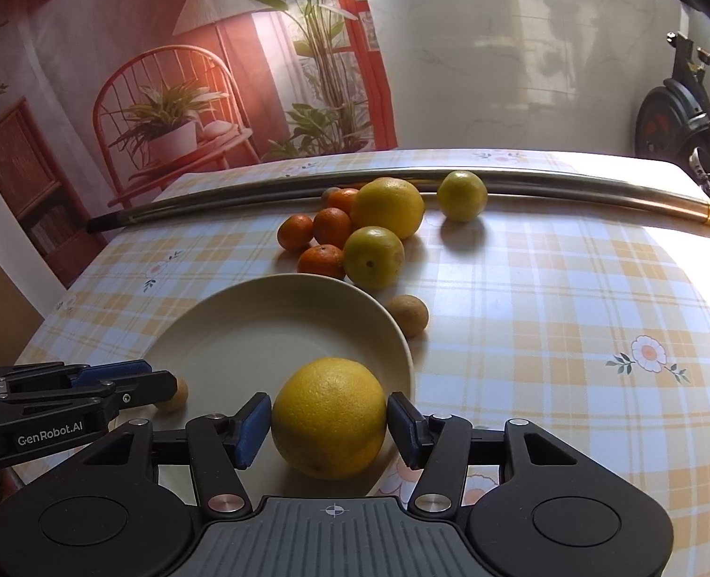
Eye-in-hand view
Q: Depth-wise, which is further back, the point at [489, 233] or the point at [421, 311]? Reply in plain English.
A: That would be the point at [489, 233].
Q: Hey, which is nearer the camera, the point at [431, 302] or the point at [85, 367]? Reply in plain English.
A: Pretty sure it's the point at [85, 367].
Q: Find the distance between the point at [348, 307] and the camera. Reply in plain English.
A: Roughly 0.230 metres.
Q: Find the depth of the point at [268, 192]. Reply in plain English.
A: Approximately 0.401 metres.
